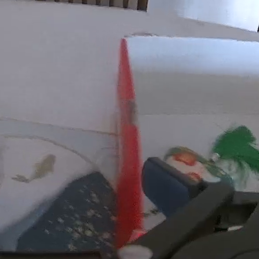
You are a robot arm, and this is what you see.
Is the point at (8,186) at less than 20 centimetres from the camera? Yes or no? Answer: No
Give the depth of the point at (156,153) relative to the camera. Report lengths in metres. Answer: 0.372
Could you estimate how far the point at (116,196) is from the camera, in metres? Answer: 0.331
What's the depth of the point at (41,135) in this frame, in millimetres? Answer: 372
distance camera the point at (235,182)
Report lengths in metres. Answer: 0.356
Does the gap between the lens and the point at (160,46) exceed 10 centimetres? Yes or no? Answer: Yes
